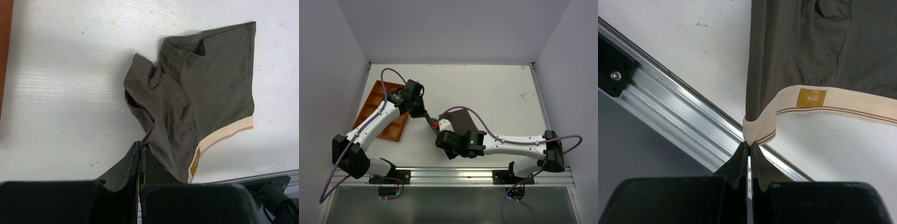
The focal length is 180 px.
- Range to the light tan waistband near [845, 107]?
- approx. 26.0 cm
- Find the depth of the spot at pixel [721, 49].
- approx. 25.8 cm
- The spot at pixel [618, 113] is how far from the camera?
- approx. 29.5 cm
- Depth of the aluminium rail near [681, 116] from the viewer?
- approx. 28.5 cm
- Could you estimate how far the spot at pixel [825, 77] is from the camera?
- approx. 25.1 cm
